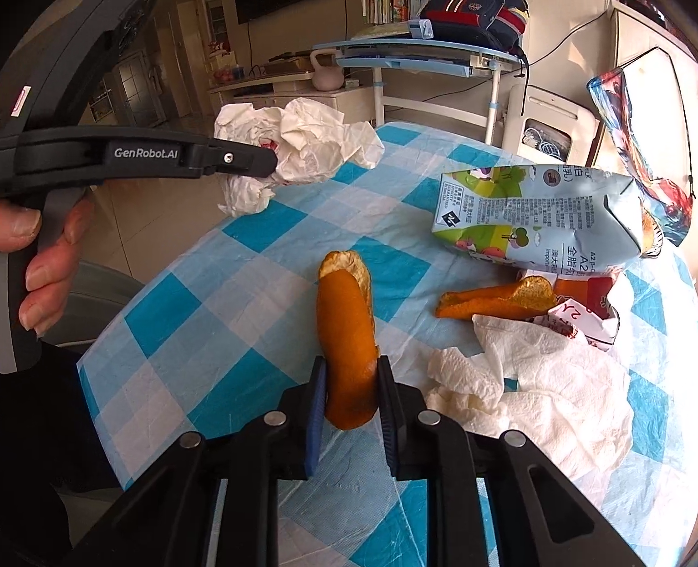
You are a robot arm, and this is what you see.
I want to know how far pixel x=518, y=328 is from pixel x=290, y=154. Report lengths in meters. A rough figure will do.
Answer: Approximately 0.16 m
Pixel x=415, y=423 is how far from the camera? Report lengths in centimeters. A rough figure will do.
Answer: Approximately 7 cm
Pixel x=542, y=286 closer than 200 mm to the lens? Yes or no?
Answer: Yes
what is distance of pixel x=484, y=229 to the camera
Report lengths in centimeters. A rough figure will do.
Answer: Approximately 14 cm
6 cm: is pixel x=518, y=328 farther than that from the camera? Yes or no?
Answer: Yes
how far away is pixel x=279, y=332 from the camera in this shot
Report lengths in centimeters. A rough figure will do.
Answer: Approximately 16 cm
